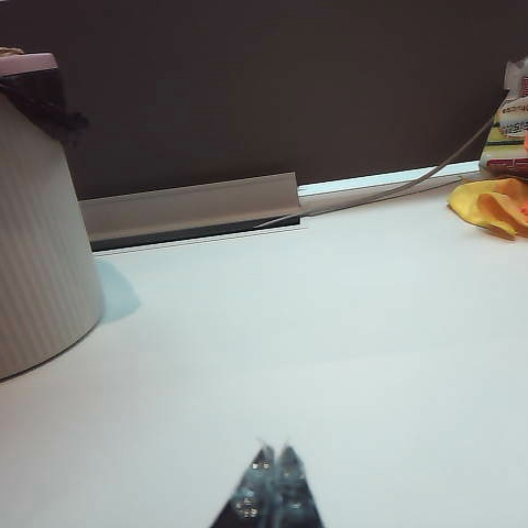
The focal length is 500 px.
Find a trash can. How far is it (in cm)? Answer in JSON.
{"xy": [32, 301], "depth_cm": 44.4}
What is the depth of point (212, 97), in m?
0.753
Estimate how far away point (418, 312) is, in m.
0.460
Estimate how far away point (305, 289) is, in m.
0.531
